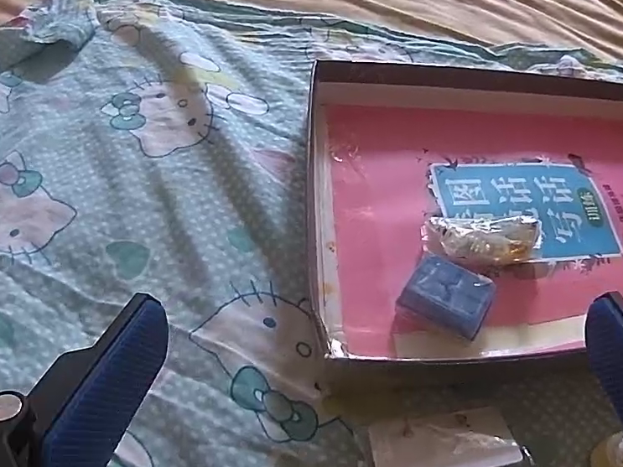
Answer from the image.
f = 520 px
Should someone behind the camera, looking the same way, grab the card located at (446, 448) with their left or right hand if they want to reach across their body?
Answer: left
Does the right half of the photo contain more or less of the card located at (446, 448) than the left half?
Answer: more
